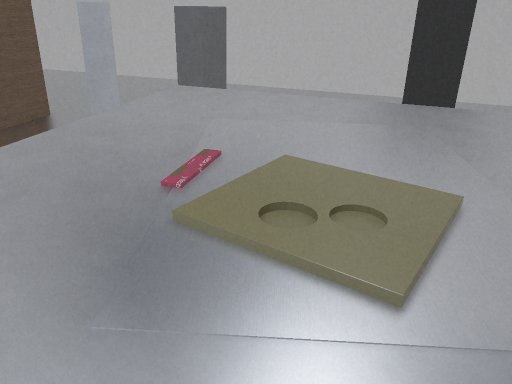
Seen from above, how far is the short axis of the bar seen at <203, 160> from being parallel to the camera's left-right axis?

About 16°

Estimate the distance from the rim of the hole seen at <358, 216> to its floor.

About 0.7 cm

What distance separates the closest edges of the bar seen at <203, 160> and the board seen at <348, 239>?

About 4.4 cm

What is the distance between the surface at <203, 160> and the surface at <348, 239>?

About 24.1 cm

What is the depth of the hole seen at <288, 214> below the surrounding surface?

About 0.9 cm

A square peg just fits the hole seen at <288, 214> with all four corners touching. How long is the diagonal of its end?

About 5.4 cm

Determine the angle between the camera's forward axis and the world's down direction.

About 66°

